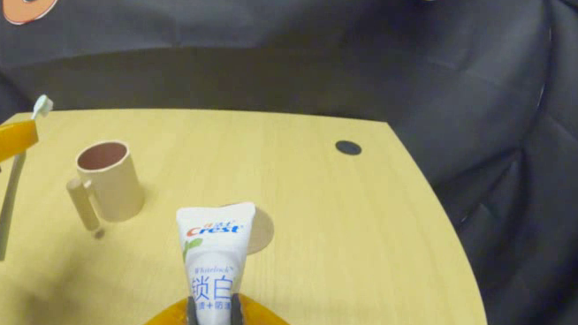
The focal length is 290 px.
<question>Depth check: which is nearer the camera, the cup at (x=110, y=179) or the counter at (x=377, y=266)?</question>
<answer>the cup</answer>
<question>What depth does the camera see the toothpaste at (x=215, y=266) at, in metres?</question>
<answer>0.137 m</answer>
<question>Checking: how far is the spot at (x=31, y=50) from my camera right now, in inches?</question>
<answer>17.8 in</answer>
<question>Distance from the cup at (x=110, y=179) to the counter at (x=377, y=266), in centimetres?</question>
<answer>34.0 cm</answer>
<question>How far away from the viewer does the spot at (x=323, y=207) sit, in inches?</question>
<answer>15.5 in</answer>
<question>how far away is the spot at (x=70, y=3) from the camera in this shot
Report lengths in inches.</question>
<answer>16.7 in</answer>
